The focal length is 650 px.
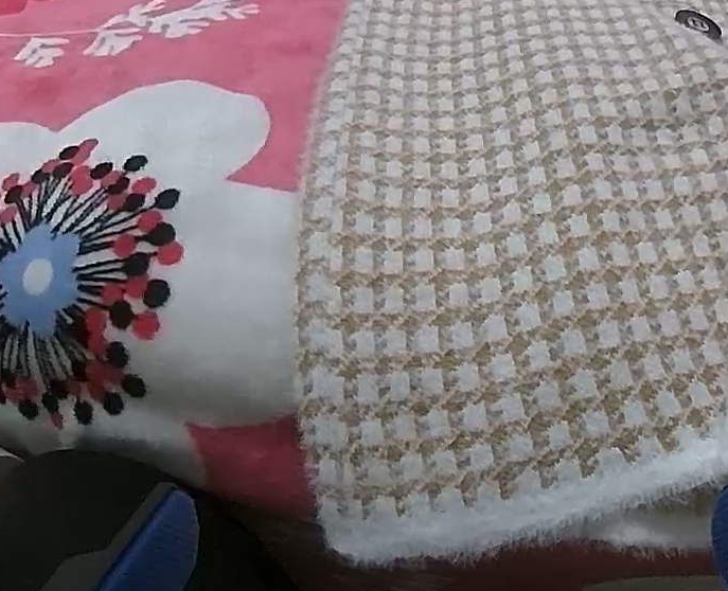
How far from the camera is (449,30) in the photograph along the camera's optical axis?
0.922 feet

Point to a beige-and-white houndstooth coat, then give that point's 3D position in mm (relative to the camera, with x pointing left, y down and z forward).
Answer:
[611, 189], at (-85, -38, 213)

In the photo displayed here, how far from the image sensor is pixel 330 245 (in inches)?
8.58

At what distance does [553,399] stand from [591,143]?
0.330 ft

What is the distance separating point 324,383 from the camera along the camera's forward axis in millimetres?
205

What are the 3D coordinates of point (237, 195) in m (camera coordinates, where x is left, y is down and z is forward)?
(0.049, -0.038, 0.247)

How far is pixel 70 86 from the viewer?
0.315m

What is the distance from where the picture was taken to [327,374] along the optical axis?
0.674ft

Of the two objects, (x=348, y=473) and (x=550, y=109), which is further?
(x=550, y=109)

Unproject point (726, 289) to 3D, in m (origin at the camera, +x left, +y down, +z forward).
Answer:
(-0.116, -0.002, 0.188)

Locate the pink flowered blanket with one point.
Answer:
[29, 83]

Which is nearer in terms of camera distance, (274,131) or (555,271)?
(555,271)

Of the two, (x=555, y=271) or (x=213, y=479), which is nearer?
(x=555, y=271)

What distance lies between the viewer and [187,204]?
248 millimetres

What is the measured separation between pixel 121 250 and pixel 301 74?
0.386 ft

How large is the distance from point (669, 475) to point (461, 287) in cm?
8.7

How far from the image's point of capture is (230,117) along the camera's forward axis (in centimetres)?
27.7

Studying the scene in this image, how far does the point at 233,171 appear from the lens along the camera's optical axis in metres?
0.256

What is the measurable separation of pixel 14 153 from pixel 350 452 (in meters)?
0.223
